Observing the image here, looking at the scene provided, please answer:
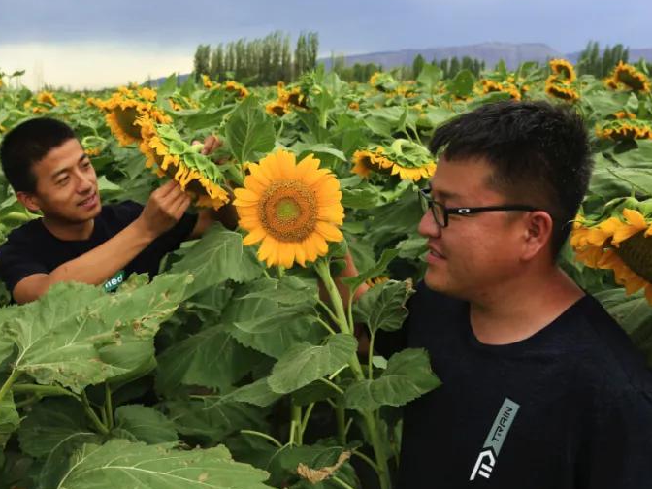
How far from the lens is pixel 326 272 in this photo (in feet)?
5.29

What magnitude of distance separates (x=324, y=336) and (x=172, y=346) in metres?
0.57

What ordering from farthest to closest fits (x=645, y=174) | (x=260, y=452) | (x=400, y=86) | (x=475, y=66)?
(x=475, y=66), (x=400, y=86), (x=260, y=452), (x=645, y=174)

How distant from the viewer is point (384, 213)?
91.0 inches

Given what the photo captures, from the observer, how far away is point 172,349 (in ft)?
6.62

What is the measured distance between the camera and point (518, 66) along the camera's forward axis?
7.68 metres

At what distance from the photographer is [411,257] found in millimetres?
2154

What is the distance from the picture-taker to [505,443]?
1.40m

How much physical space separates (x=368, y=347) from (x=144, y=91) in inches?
69.5

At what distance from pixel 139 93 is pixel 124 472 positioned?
8.00 ft

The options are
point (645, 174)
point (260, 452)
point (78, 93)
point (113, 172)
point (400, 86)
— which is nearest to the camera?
point (645, 174)

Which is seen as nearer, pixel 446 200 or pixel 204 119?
pixel 446 200

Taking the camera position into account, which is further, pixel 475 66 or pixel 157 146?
pixel 475 66

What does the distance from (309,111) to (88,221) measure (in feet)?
4.78

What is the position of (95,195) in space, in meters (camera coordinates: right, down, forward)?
(-0.82, -0.17, 2.58)

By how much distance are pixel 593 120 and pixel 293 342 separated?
373cm

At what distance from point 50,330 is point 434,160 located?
1.69 m

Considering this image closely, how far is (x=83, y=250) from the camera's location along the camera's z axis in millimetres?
2608

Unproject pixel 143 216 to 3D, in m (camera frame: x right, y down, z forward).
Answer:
(-0.50, -0.08, 1.99)

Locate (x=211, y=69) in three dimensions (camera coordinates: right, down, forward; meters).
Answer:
(-3.48, -5.30, 22.30)

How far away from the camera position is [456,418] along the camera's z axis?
58.4 inches

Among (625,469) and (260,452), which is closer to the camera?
(625,469)

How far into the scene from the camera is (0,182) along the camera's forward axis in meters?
3.85
